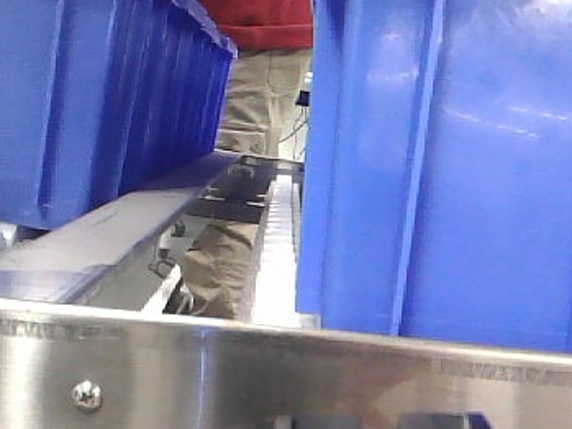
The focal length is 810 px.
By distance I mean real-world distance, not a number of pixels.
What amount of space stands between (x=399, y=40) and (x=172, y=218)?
0.931 ft

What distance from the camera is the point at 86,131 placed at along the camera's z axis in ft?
1.678

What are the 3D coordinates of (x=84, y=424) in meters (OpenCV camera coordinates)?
(-0.061, 0.065, 0.252)

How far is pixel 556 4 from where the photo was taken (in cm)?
25.2

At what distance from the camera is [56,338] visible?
9.93 inches

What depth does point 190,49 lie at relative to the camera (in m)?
0.760

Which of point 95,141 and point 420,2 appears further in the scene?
point 95,141

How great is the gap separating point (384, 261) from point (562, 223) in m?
0.061

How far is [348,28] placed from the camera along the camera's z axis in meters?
0.260

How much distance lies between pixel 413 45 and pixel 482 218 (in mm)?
61

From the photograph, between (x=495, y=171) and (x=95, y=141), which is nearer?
(x=495, y=171)

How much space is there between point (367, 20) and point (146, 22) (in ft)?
1.058

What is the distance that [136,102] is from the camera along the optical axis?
0.561m

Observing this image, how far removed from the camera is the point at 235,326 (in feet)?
0.826

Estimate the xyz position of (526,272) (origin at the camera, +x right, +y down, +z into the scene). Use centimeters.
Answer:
(8.1, 2.0, 26.6)

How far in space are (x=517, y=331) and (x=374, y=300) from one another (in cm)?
5.0

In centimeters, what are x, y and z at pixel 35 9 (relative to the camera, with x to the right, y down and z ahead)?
(-14.5, -12.0, 49.7)

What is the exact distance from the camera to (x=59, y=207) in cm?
52.0

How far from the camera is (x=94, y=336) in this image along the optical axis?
25.2 centimetres

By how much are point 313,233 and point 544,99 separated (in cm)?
9.0
